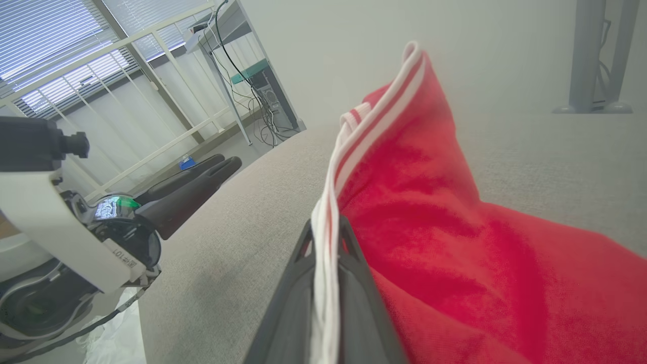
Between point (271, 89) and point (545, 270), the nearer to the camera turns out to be point (545, 270).
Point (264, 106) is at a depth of 158.9 cm.
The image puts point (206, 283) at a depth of 29.1 cm.
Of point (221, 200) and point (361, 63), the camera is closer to point (221, 200).
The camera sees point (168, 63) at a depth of 166.3 cm.
